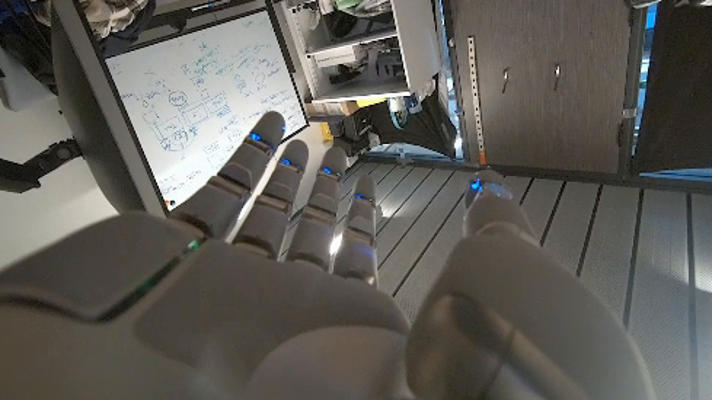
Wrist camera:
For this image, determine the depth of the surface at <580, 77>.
Around 6.3 feet

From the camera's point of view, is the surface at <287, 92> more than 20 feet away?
No

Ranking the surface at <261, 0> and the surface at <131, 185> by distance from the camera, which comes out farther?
The surface at <261, 0>

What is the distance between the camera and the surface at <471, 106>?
Around 8.0 feet

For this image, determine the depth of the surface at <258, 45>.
Around 6.9 feet

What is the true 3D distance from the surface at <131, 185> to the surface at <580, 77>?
Around 7.7 feet

